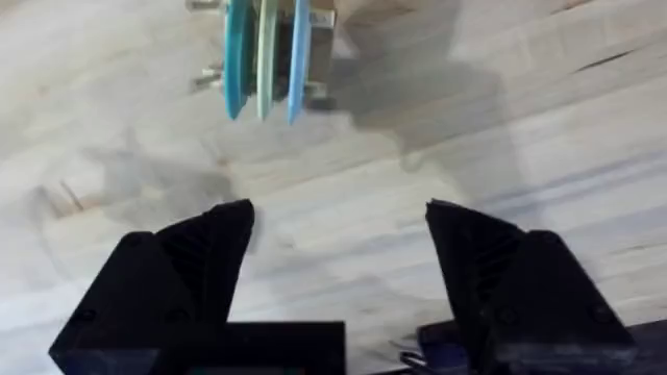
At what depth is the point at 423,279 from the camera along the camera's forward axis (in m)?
0.480

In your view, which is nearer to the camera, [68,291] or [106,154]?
[106,154]

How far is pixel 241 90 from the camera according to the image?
304mm

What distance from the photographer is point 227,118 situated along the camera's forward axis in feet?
1.369

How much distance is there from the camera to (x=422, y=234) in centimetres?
45.5

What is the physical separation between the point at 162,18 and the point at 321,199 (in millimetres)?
251

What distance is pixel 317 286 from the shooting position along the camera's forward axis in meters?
0.496

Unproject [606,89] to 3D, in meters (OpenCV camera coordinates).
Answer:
(0.266, -0.093, 0.378)

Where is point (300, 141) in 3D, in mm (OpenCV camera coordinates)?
(-41, -45, 422)

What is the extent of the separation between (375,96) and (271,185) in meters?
0.158

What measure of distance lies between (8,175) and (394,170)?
467 mm

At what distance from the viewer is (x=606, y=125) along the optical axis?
1.286 ft

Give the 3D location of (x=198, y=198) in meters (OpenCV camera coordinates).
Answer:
(-0.168, 0.020, 0.458)

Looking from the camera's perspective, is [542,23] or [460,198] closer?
[542,23]

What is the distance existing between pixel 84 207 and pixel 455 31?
1.564ft

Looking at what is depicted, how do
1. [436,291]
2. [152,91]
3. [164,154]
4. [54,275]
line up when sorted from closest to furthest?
[152,91] < [164,154] < [436,291] < [54,275]

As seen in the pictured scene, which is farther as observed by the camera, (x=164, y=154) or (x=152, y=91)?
(x=164, y=154)

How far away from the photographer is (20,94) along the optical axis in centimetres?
42.4

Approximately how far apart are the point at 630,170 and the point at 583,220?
0.232 feet

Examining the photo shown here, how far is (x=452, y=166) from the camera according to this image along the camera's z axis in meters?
0.420

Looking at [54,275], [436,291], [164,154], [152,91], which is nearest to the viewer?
[152,91]

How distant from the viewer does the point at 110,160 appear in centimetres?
44.7

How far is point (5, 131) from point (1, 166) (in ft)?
0.157
